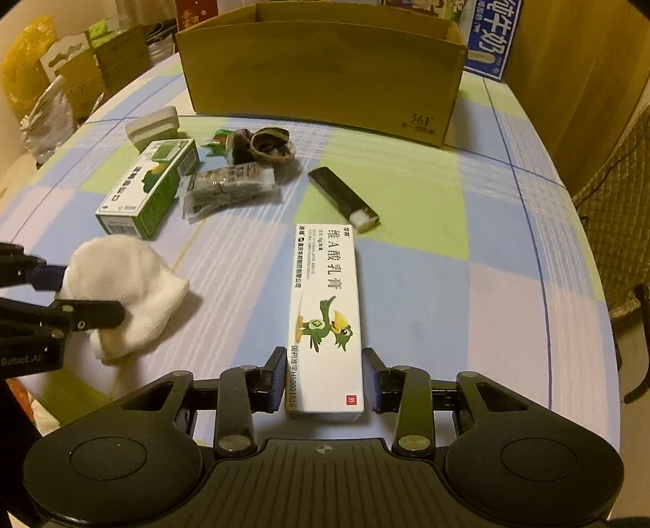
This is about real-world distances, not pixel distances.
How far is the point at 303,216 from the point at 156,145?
188 mm

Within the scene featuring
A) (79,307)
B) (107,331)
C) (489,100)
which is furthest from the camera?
(489,100)

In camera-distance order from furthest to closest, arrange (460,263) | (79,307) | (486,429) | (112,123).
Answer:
(112,123), (460,263), (79,307), (486,429)

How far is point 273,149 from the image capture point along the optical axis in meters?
0.267

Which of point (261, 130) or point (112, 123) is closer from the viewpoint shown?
point (261, 130)

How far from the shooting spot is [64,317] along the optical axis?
0.379ft

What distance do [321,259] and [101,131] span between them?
1.590 ft

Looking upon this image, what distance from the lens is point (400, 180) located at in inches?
11.33

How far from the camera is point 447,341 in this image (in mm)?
192

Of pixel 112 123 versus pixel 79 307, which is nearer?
pixel 79 307

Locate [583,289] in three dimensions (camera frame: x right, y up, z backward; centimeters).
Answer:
(25.0, -2.0, -21.6)

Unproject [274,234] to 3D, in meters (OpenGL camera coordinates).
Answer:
(-0.041, 0.024, -0.244)

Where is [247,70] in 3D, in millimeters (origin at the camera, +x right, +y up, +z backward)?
(-92, 232, -303)

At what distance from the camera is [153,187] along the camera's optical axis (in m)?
0.235

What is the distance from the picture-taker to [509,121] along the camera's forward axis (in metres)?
0.392

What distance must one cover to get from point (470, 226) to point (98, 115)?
648 millimetres

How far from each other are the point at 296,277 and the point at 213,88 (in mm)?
324

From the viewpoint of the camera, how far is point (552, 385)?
0.548ft

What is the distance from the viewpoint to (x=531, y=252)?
240 millimetres

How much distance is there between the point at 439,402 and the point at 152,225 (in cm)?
25.5

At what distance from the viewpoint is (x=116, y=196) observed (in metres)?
0.230

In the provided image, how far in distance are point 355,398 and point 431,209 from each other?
0.200 metres

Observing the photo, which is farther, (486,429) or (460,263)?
(460,263)
